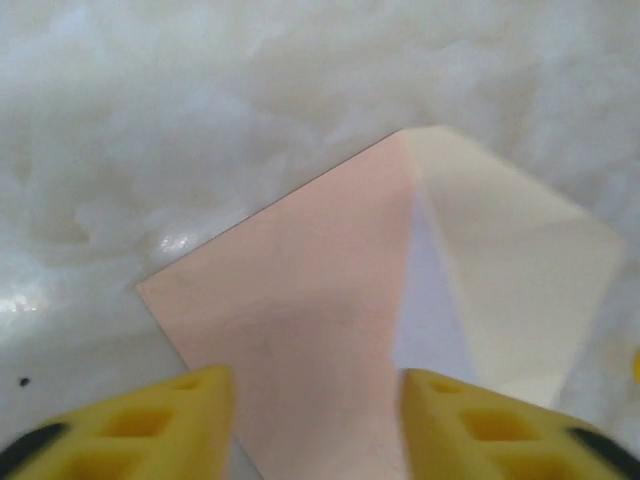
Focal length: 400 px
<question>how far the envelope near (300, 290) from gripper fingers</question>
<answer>About 48 millimetres from the envelope near (300, 290).</answer>
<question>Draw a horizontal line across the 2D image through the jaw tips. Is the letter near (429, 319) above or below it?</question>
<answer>In the 2D image, the letter near (429, 319) is above the jaw tips.</answer>
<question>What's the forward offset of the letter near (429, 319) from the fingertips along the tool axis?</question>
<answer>Around 65 millimetres forward.</answer>
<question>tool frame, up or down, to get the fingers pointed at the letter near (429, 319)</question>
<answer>Go down.</answer>
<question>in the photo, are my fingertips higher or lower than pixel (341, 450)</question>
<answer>The fingertips are higher in the photo.</answer>
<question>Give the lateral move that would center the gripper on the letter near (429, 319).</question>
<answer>47 millimetres right, more or less.</answer>
